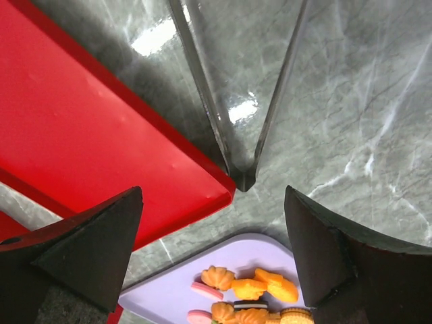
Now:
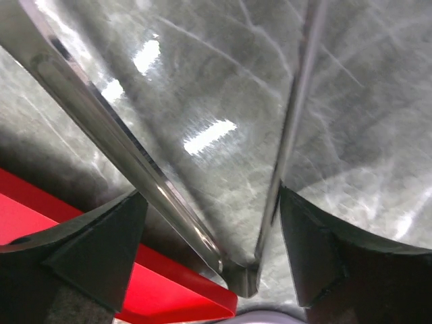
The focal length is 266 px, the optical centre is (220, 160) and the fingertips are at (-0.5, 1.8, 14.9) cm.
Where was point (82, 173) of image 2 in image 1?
[111, 42]
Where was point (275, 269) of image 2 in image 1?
[269, 175]
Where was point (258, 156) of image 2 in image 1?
[274, 27]
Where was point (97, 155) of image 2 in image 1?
[130, 19]
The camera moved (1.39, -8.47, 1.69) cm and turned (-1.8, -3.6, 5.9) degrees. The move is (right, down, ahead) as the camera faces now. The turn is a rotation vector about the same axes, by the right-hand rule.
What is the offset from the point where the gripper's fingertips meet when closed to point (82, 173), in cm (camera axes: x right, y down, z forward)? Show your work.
Match in image 1: (111, 42)
Lens distortion: small
Without the rotation = (111, 42) rotated by (1.8, 3.6, -5.9) degrees = (117, 46)
Shift in y = 46 - 173 = -127 px
Pixels from centre = 46 - 160 = -114 px
Depth = (focal length · move down - pixels from centre · move ahead) / shift = (266 · (-8.47) - (-114) · 1.69) / (-127) = (-2253.02 - (-192.66)) / (-127) = -2060.36 / (-127) = 16.2 cm
Right of the camera = (x - centre x) · depth / focal length = (82 - 220) · 16.2 / 266 = -8.4 cm
Down from the camera = (y - centre y) · depth / focal length = (173 - 160) · 16.2 / 266 = 0.8 cm
Offset = (right, down, depth) - fingertips = (-8.4, 0.8, 16.2) - (-0.5, 1.8, 14.9) = (-7.9, -1.0, 1.3) cm
Between the fingers? no
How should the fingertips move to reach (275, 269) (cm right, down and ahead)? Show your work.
Match in image 1: (269, 175)
Lens distortion: small
Without the rotation = (269, 175) rotated by (1.8, 3.6, -5.9) degrees = (287, 161)
Shift in y = 161 - 269 = -108 px
Pixels from centre = 161 - 160 = 1 px
Depth = (focal length · move down - pixels from centre · move ahead) / shift = (266 · (-8.47) - 1 · 1.69) / (-108) = (-2253.02 - 1.69) / (-108) = -2254.71 / (-108) = 20.9 cm
Right of the camera = (x - centre x) · depth / focal length = (275 - 220) · 20.9 / 266 = 4.3 cm
Down from the camera = (y - centre y) · depth / focal length = (269 - 160) · 20.9 / 266 = 8.6 cm
Offset = (right, down, depth) - fingertips = (4.3, 8.6, 20.9) - (-0.5, 1.8, 14.9) = (4.8, 6.8, 6.0) cm
Between the fingers? no
